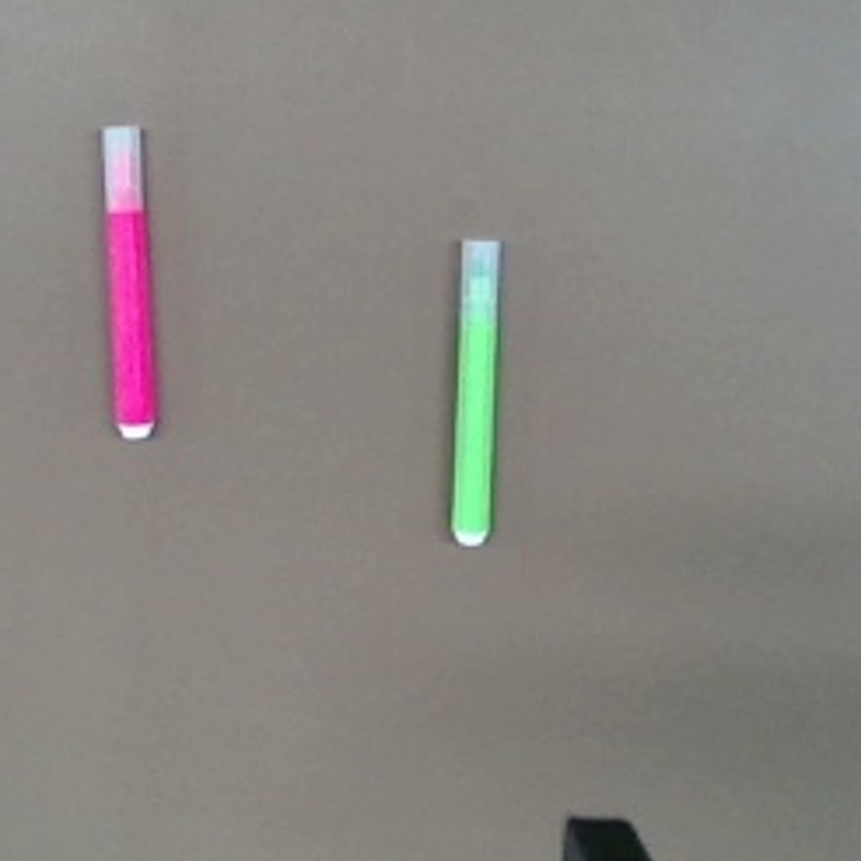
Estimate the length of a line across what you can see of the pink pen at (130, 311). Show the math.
Physical size ≈ 13.3 cm
Edges: (121, 127), (137, 438)
Size in pixels = sqrt((137 - 121)^2 + (438 - 127)^2) = 311 px
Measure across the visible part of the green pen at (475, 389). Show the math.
Physical size ≈ 13.2 cm
Edges: (469, 544), (482, 240)
Size in pixels = sqrt((482 - 469)^2 + (544 - 240)^2) = 304 px
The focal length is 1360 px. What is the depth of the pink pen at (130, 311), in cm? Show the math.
Depth = focal length * physical size / size in pixels = 1360 * 13.3 / 311 = 58.2 cm
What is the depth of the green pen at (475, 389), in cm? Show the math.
Depth = focal length * physical size / size in pixels = 1360 * 13.2 / 304 = 59.1 cm
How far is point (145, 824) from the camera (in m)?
0.62
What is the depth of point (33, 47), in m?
0.57
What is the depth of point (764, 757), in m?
0.61
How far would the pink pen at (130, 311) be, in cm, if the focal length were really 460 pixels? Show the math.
Depth = focal length * physical size / size in pixels = 460 * 13.3 / 311 = 19.7 cm
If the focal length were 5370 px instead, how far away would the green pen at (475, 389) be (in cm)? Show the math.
Depth = focal length * physical size / size in pixels = 5370 * 13.2 / 304 = 233.2 cm
